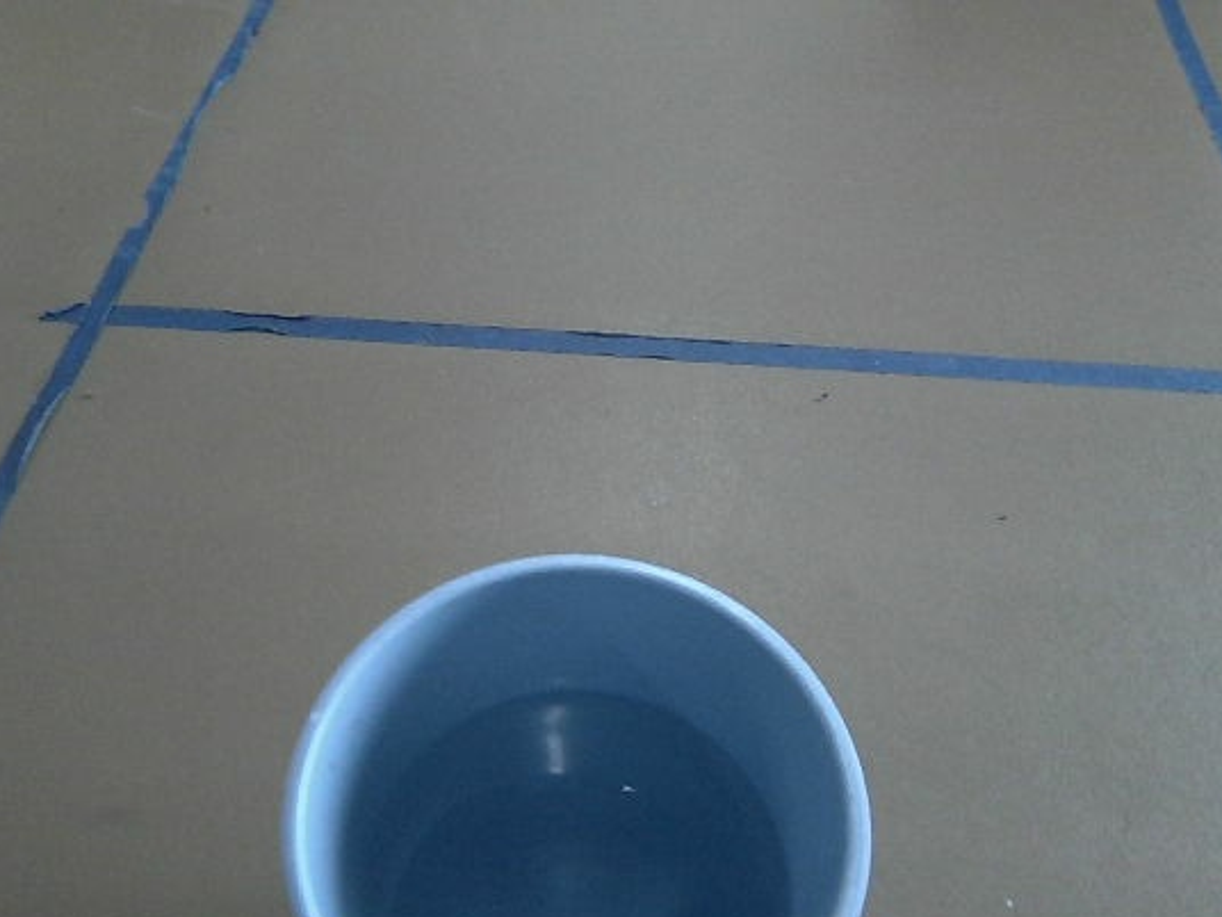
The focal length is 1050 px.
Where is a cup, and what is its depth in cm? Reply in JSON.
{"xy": [568, 899], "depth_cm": 22.8}
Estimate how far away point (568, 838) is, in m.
0.228
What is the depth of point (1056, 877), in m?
0.242
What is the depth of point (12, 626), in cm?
28.5
